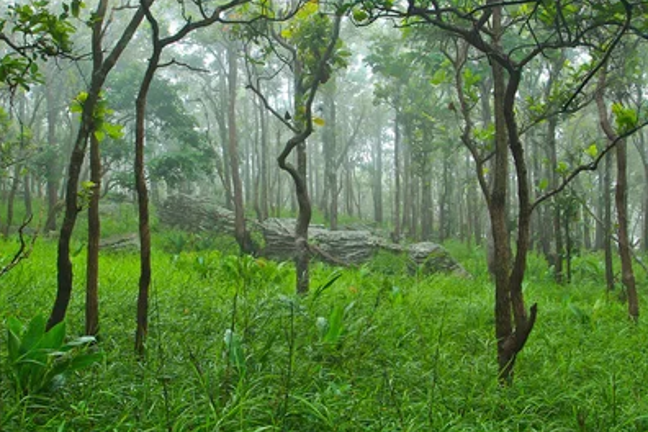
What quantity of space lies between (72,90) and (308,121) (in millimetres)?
17558

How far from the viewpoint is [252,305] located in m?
4.86

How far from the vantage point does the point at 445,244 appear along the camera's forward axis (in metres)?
17.2

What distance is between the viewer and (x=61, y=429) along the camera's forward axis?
219 centimetres

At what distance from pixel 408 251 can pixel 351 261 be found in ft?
3.60

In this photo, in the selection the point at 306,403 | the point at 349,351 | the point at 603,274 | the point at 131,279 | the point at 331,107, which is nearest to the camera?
the point at 306,403

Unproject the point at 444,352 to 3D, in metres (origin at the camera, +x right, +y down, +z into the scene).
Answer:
(0.91, 1.03, 4.30)

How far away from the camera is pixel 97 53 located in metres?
3.45

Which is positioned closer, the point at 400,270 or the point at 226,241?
the point at 400,270

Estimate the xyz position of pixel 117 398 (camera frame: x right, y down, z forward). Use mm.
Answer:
(-1005, 879, 2682)

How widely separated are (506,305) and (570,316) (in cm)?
309

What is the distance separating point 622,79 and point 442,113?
37.1ft

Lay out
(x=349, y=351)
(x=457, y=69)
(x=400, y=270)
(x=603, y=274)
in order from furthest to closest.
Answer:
(x=603, y=274) > (x=400, y=270) > (x=457, y=69) > (x=349, y=351)

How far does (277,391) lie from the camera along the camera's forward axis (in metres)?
2.81

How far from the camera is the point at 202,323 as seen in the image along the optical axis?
430 cm

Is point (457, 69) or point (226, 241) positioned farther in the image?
point (226, 241)

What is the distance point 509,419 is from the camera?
3214mm

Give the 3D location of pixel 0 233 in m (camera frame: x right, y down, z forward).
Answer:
(-6.36, 0.33, 10.56)

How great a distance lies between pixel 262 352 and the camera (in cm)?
345

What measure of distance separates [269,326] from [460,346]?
1650 mm

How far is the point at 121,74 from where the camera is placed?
16.8 meters

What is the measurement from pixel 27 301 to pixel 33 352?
7.36ft

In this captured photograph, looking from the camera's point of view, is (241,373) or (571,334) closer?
(241,373)
